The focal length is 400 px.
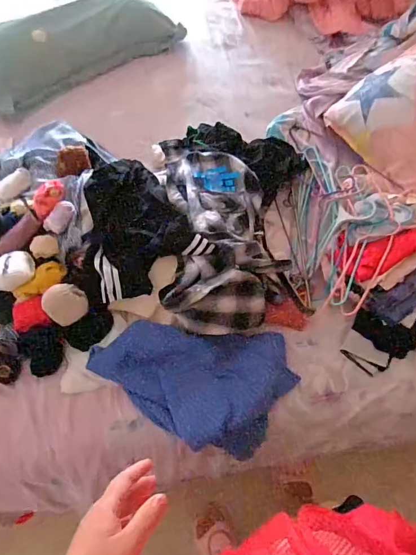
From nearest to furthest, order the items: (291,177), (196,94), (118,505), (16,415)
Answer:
1. (118,505)
2. (16,415)
3. (291,177)
4. (196,94)

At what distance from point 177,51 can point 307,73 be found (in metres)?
0.465

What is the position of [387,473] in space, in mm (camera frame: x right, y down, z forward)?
(410, 446, 910)

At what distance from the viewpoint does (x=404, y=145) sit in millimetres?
1016

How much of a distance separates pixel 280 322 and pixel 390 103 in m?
0.651

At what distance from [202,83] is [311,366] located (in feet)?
3.234

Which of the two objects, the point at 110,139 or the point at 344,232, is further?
the point at 110,139

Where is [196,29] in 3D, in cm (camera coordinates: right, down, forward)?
(-4.1, -91.8, 144.5)

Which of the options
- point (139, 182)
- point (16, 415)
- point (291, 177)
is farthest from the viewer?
point (291, 177)

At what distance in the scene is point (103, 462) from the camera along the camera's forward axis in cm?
88.9

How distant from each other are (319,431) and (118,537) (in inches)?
24.65

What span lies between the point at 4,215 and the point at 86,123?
0.392 meters

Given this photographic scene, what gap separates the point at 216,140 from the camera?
1153 millimetres

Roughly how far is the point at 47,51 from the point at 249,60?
663 mm

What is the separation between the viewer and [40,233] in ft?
3.110

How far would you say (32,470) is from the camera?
0.867 m

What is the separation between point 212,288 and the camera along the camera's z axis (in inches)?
33.18

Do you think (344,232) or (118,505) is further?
(344,232)

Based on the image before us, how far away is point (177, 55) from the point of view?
138.2 cm

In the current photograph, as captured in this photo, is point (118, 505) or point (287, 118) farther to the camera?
point (287, 118)

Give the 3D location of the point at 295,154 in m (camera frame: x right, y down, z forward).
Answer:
(0.268, -0.374, 1.186)

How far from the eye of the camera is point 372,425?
929mm

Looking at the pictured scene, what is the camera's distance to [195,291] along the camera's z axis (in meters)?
0.834
